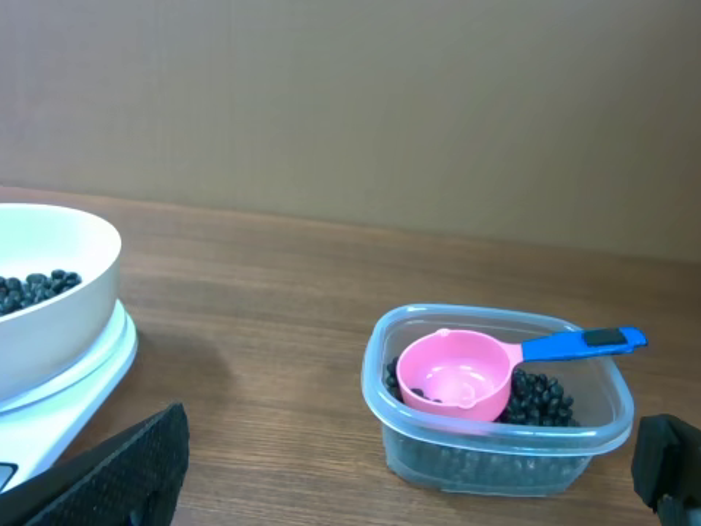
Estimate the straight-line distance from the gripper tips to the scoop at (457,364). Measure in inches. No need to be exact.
about 9 inches
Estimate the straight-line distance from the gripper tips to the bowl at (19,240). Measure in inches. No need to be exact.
about 15 inches
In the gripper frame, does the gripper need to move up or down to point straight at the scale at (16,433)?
down
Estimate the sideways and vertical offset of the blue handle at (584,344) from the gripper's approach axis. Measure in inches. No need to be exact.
right by 4 inches, down by 4 inches
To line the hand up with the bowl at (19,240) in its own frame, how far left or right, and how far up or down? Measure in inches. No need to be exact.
left by 12 inches, down by 2 inches
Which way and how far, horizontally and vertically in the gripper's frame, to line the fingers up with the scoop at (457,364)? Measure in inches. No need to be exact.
right by 1 inch, down by 5 inches
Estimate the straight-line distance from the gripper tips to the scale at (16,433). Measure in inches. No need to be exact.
about 11 inches
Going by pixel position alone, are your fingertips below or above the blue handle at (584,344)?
below
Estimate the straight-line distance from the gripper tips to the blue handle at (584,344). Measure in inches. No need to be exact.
about 9 inches
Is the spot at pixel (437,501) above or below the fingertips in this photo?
below
